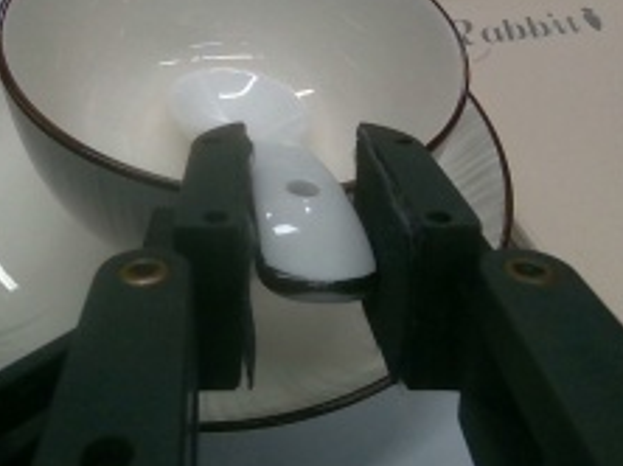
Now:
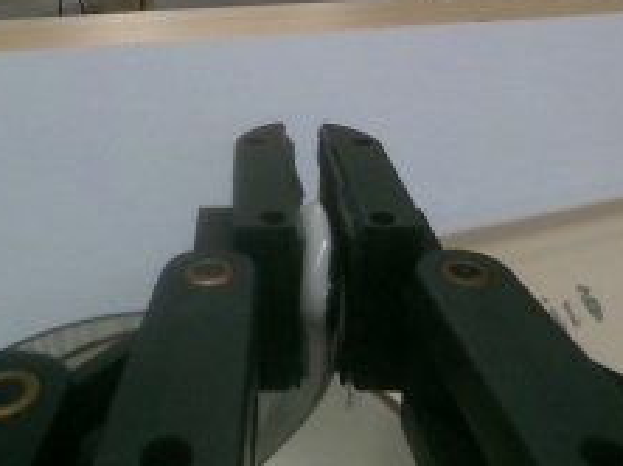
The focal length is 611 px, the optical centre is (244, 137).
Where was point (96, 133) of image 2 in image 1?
out of view
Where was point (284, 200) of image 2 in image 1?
on the gripper
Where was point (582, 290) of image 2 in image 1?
[585, 10]
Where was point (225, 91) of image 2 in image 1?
out of view
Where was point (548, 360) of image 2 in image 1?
on the gripper
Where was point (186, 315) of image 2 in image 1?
on the gripper
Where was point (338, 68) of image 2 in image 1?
out of view
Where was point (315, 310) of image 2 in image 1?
moved
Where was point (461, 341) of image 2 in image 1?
on the gripper
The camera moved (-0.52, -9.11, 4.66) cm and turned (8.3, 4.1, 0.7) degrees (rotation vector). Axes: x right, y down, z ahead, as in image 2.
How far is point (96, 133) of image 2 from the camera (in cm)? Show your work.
In image 1: out of view, so can't triangulate
Estimated depth ~ 34.6 cm
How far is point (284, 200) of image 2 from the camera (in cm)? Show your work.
In image 1: it moves with the camera, so can't triangulate
Estimated depth ~ 8.8 cm
